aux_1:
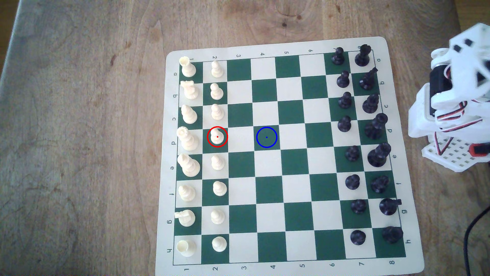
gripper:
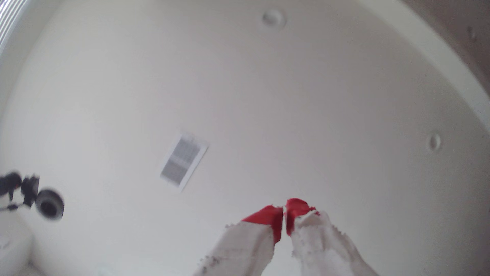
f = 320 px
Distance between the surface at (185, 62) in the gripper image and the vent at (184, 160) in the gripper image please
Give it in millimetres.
~329 mm.
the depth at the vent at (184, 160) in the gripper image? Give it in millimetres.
~1009 mm.
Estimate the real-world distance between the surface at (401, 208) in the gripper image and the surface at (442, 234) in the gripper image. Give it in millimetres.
~294 mm.
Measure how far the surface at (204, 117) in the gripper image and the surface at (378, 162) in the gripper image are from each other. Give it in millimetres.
~630 mm.
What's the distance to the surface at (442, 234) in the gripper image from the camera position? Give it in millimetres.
~1086 mm.
